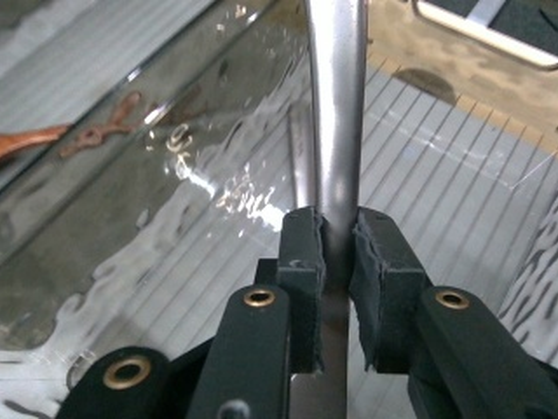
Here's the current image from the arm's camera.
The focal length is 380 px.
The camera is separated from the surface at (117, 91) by 5.5 inches.
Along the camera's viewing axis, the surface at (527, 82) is 7.8 inches out.
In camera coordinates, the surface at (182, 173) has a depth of 7.1 inches.
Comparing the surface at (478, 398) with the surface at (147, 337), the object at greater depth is the surface at (147, 337).
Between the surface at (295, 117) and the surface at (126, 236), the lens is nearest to the surface at (126, 236).
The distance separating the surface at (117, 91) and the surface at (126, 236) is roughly 2.5 inches.
